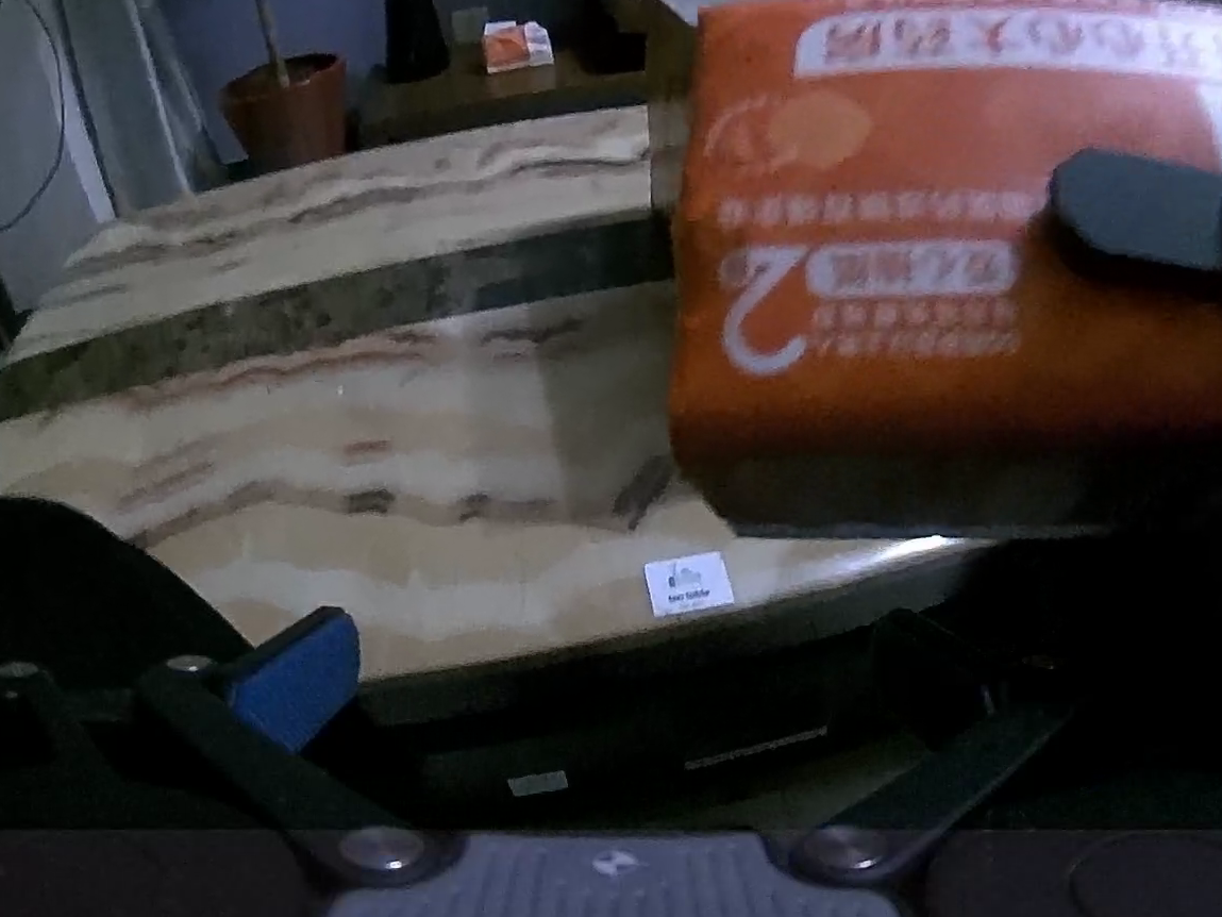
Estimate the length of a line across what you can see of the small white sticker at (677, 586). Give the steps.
Real span ≈ 4.4 cm
Edge pixels: (647, 592), (729, 578)
Span in pixels = √((729 - 647)² + (592 - 578)²) = 83 px
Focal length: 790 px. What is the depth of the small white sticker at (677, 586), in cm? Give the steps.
Distance = focal length × real span / span in pixels = 790 × 4.4 / 83 = 41.9 cm
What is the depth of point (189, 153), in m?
1.329
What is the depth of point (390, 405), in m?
0.533
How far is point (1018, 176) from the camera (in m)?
0.099
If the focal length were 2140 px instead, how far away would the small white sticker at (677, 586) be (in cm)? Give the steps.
Distance = focal length × real span / span in pixels = 2140 × 4.4 / 83 = 113.4 cm
